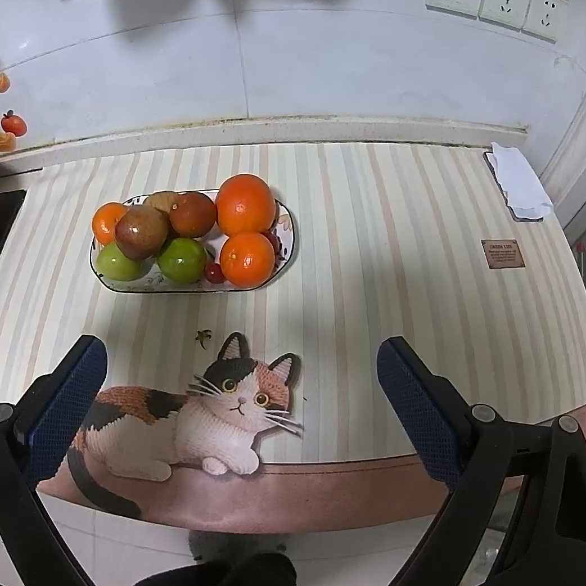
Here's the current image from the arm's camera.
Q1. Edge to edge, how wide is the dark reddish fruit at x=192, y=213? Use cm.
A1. 5.4 centimeters

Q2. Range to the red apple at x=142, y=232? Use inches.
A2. 14.5 inches

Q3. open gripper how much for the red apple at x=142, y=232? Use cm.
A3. 5.7 centimeters

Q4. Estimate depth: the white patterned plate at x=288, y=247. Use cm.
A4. 41.9 centimeters

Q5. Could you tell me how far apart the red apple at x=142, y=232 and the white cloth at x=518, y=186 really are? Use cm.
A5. 57.2 centimeters

